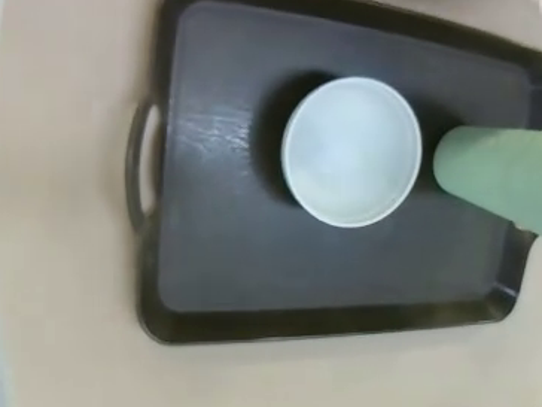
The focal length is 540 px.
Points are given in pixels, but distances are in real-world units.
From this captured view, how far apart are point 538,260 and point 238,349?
1.374 ft

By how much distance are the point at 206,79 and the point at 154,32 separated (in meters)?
0.056

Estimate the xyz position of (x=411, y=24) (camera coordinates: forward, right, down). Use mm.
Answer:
(482, 129, -171)

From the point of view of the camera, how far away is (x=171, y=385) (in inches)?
18.25

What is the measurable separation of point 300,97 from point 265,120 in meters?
0.036

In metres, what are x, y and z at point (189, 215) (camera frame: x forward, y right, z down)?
(0.437, -0.066, 0.009)

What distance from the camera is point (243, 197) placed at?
454mm

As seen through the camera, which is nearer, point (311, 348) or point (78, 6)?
point (78, 6)

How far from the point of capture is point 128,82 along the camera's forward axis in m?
0.396

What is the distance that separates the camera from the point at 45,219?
0.390m

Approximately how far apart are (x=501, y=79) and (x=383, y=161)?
19.4cm

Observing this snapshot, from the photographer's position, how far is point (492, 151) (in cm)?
43.6

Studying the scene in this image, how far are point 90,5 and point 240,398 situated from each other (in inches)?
14.72

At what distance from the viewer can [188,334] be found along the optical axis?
446 mm

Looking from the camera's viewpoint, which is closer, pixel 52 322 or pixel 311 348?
pixel 52 322

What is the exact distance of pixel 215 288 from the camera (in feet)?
1.510

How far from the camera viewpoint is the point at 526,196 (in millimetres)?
382

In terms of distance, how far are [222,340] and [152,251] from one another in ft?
0.329

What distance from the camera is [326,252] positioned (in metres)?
0.501

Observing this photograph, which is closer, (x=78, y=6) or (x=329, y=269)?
(x=78, y=6)

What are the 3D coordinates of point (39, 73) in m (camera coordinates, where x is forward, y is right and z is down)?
(0.366, -0.170, -0.097)
